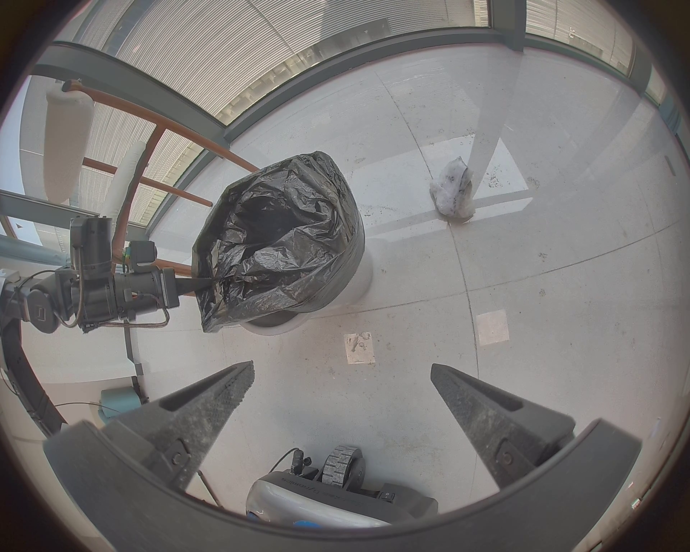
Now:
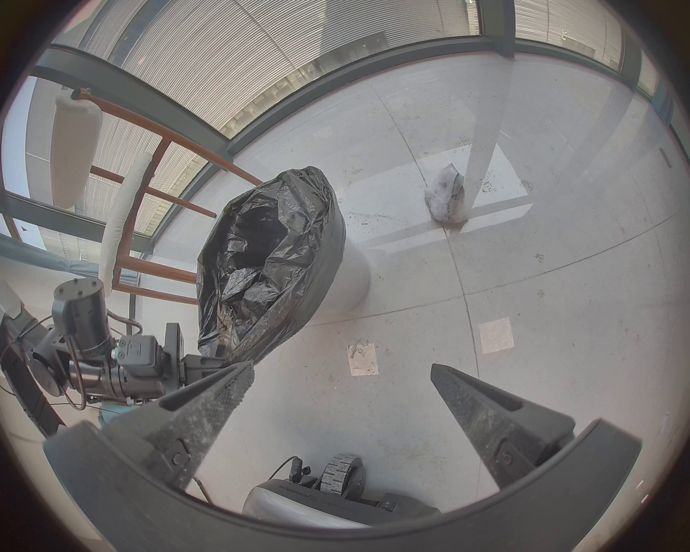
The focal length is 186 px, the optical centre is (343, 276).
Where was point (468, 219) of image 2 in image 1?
[473, 214]
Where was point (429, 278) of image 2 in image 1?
[433, 273]
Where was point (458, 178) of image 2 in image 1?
[467, 173]
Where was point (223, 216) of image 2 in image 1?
[221, 203]
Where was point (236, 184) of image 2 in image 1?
[233, 172]
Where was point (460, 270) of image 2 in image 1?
[463, 266]
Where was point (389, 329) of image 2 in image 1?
[390, 323]
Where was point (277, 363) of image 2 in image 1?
[277, 356]
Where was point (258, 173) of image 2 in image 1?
[256, 160]
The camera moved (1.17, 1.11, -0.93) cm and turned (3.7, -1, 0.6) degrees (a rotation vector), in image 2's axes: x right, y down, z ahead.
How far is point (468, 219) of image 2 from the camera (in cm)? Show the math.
Same point in image 1: (473, 214)
Lens distortion: too large to triangulate
Estimated depth ≈ 35.7 cm
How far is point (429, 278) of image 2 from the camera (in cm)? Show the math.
Same point in image 1: (433, 273)
Lens distortion: small
Without the rotation = (433, 273) rotated by (-3.7, 1, -0.6) degrees = (437, 284)
Disparity in x = 437 − 429 = 8 px, too small to triangulate
Estimated depth ≈ 37.8 cm
